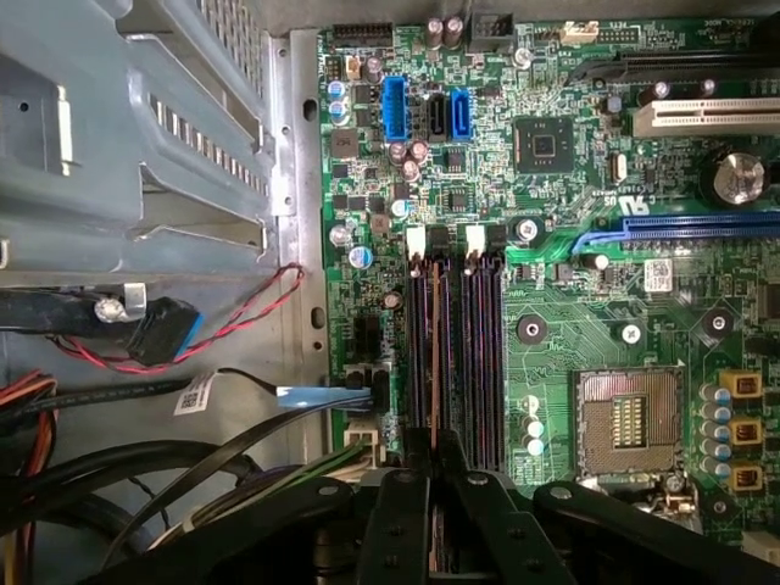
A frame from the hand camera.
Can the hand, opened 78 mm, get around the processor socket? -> Yes.
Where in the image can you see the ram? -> 435,354
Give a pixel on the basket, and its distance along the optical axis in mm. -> I don't see any basket in this image.
